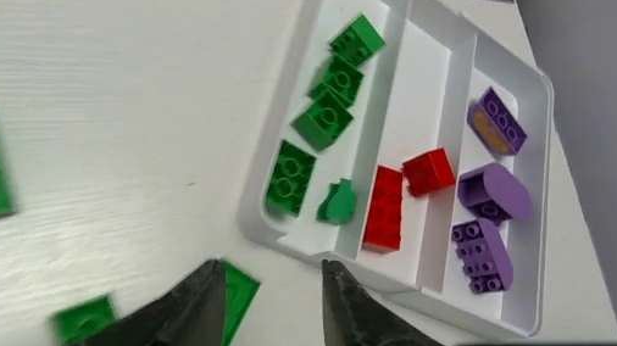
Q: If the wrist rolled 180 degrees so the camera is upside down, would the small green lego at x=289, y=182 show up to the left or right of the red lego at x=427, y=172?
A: Right.
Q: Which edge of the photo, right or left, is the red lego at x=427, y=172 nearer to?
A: Right.
